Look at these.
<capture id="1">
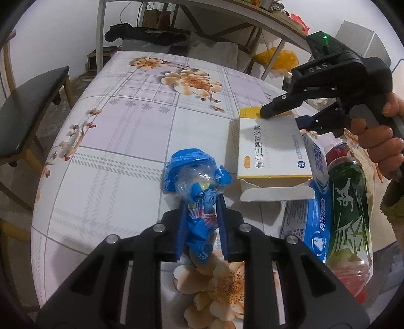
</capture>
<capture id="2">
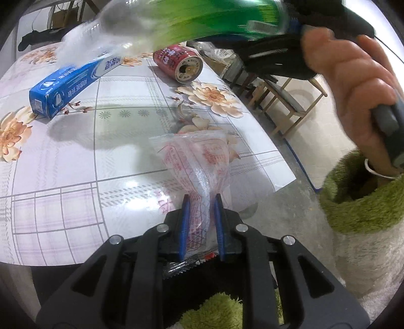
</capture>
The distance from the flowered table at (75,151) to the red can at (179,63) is 200 millimeters.
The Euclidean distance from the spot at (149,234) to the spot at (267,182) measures 171 millimeters.
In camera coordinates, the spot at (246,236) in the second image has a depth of 70 millimeters.
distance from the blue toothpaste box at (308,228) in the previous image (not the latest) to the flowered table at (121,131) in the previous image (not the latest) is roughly 205 millimeters
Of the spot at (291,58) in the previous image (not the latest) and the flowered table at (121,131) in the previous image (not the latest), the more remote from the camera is the spot at (291,58) in the previous image (not the latest).
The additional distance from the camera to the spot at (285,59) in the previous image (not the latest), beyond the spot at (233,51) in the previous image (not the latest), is 237 millimeters.
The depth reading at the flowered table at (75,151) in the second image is 109 millimeters.
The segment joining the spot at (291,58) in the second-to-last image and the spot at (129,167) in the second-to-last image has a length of 1899 millimeters.
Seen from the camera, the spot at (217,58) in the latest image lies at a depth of 1291 millimeters.
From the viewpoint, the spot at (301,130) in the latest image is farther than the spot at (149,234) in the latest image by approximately 1256 millimeters.
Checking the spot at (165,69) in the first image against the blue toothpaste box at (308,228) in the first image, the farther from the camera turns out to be the spot at (165,69) in the first image.
